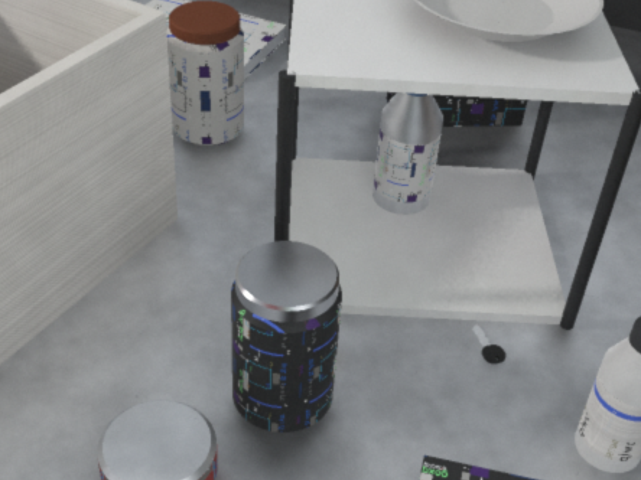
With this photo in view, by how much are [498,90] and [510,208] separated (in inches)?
11.11

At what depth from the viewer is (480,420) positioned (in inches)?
28.91

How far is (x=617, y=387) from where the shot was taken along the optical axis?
2.140ft

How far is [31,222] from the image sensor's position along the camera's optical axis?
72.0 cm

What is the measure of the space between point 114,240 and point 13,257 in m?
0.124

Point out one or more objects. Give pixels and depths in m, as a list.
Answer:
- bottle (407, 153): 0.871 m
- jar (285, 335): 0.638 m

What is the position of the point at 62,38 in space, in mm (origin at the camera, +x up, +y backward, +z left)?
(183, -835, 233)

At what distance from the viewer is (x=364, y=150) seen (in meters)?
1.019

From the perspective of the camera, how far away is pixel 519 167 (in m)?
1.009

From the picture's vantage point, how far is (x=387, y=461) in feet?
2.291

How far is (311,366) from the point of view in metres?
0.667

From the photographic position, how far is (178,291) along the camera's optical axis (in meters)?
0.830

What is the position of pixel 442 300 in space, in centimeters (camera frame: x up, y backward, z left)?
(-5.4, -82.5, -10.9)
